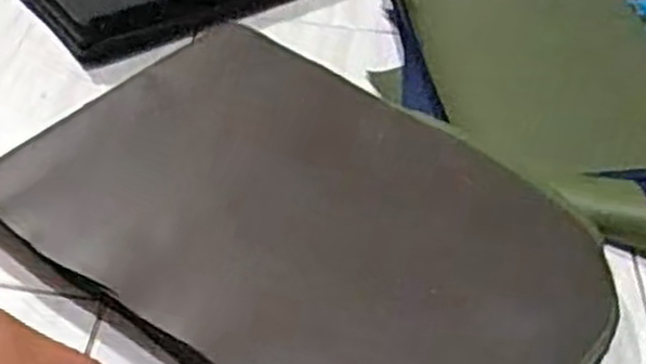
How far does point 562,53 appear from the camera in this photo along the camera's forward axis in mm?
938

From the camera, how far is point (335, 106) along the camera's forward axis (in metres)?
0.75

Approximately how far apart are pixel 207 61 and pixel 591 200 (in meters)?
0.35

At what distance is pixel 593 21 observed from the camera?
0.94m

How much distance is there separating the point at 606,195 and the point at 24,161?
461 millimetres

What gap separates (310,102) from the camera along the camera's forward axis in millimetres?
752

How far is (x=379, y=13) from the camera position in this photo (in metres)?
0.90

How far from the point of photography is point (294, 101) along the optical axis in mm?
754

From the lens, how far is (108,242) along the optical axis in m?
0.61

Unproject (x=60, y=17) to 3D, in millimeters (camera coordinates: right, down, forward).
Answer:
(-260, -162, 833)

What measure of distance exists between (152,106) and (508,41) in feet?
1.38

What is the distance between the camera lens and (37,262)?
0.62 meters

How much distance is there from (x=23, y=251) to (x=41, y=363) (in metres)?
0.15

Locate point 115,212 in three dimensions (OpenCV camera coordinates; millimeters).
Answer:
(-155, 23, 635)

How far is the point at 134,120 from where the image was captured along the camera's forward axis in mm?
713

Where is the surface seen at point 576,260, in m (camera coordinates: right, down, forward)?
(0.182, 0.057, 0.641)
